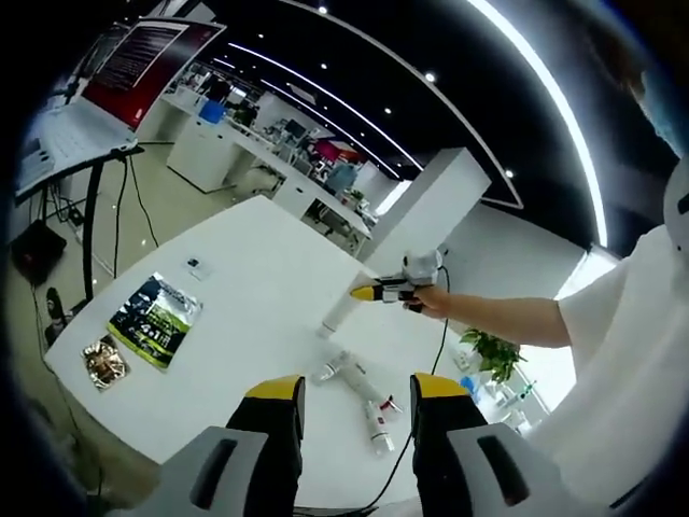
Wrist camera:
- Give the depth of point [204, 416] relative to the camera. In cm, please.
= 19.7
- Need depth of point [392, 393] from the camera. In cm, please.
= 51.3
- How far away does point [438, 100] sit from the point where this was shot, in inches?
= 85.3
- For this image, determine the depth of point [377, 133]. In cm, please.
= 454.1
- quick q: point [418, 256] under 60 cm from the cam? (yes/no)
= yes
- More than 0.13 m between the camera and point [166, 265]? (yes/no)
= yes
